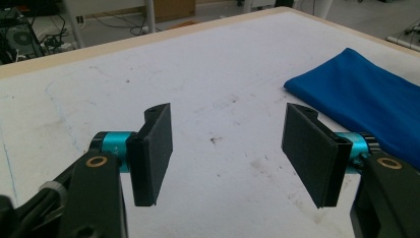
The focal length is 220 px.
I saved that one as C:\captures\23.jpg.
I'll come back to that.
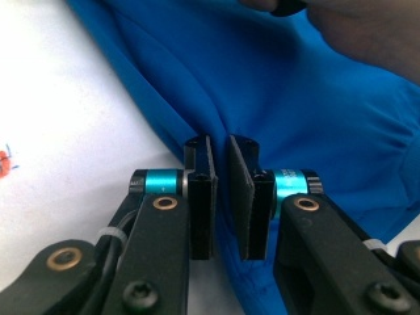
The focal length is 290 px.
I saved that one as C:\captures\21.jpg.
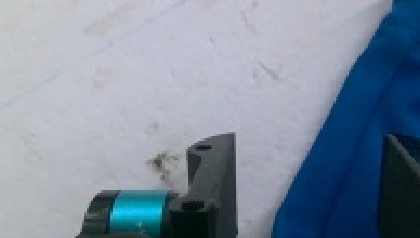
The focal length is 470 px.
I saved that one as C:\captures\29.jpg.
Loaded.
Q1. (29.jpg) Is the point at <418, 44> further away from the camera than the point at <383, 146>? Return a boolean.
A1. true

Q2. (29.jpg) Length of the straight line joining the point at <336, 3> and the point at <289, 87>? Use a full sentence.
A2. The actual distance between the point at <336, 3> and the point at <289, 87> is close to 3.9 centimetres.

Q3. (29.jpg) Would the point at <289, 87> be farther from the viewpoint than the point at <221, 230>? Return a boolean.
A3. true

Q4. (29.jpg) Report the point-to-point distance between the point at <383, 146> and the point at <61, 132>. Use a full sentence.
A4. The point at <383, 146> and the point at <61, 132> sit about 7.9 centimetres from each other.

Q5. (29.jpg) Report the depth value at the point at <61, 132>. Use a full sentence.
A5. The distance from the camera to the point at <61, 132> is 12.4 centimetres.

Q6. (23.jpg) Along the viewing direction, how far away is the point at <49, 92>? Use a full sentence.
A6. Relative to the camera, the point at <49, 92> sits at a depth of 27.3 centimetres.

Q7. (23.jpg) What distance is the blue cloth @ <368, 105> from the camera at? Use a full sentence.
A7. Along the camera's viewing axis, the blue cloth @ <368, 105> is 30.2 centimetres out.

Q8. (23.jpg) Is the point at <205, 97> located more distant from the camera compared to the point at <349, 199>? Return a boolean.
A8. true

